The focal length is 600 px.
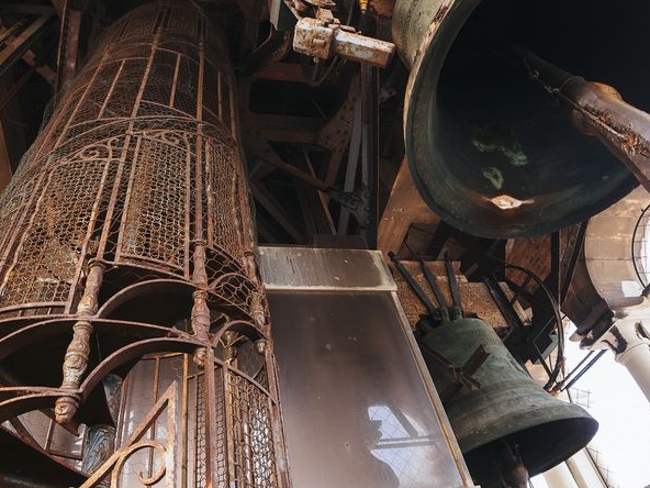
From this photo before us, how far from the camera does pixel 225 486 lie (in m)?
1.89

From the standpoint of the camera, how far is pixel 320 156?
24.7ft

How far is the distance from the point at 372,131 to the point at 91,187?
249cm

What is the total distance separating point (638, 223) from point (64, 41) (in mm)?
6954

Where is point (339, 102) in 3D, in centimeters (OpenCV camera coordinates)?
(15, -147, 612)

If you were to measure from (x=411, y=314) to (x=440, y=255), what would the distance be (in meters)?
1.54

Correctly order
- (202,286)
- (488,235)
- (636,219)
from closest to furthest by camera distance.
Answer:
1. (202,286)
2. (488,235)
3. (636,219)

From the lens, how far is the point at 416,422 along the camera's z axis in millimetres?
3520

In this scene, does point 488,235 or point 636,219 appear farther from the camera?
point 636,219

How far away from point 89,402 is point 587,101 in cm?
234

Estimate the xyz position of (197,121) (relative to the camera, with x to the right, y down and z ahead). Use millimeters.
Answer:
(-781, -746, 3527)

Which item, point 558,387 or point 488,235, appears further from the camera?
point 558,387

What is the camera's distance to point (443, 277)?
20.6ft

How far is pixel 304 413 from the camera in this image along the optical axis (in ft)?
11.3

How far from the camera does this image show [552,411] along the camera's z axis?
376cm

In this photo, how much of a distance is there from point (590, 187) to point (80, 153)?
2574mm

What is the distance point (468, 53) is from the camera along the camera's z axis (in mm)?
3543

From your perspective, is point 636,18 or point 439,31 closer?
point 439,31

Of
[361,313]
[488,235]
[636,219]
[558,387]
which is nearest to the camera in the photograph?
[488,235]

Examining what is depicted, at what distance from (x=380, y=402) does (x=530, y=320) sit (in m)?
3.28

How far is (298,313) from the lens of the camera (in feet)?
12.9

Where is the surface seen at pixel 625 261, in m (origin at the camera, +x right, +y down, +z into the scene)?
(3.79, 0.19, 7.92)

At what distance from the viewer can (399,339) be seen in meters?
3.94
